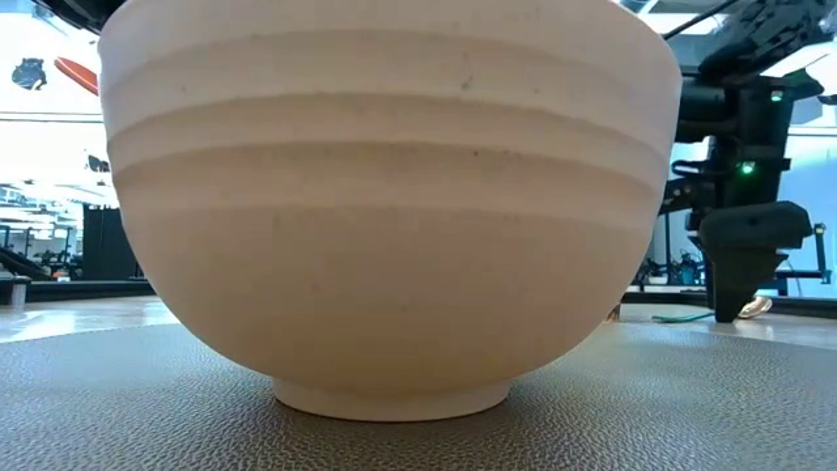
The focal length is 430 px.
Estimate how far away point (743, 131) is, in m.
0.359
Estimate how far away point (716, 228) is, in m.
0.320
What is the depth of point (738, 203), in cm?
36.4
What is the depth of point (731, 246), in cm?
31.5
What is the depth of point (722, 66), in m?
0.354
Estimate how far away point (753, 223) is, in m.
0.308
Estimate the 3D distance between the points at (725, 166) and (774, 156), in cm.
3.5
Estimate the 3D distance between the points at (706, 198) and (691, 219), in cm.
8.6
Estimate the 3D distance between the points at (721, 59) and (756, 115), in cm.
5.5
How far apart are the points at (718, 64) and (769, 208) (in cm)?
12.8
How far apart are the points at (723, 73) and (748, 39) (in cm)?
3.1
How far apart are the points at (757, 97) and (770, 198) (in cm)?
8.4
